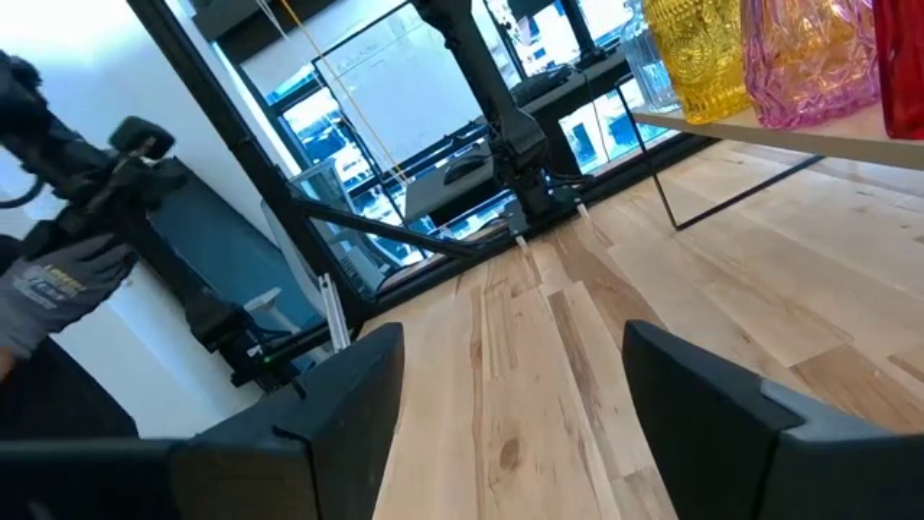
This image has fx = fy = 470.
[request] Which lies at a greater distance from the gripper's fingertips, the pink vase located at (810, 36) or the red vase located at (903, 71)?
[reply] pink vase
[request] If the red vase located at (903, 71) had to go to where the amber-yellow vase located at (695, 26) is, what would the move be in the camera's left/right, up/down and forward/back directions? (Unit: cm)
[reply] left 0.9, up 8.7 and forward 14.0
